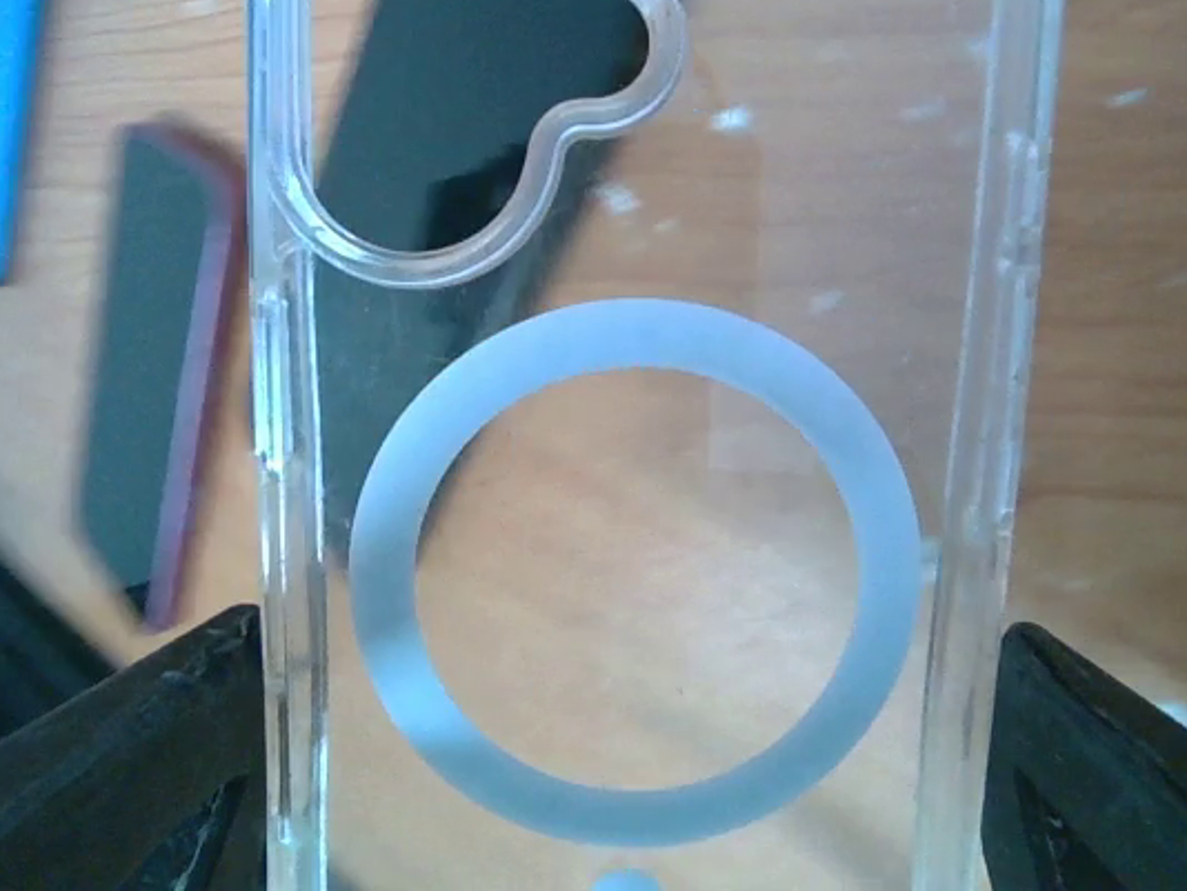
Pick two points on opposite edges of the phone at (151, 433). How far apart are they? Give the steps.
Physical size ≈ 14.9 cm
Edges: (131, 607), (189, 128)
Apparent size = sqrt((189 - 131)^2 + (607 - 128)^2) = 482 px
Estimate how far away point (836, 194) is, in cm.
13.1
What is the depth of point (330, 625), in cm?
21.2
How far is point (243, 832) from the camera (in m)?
0.08
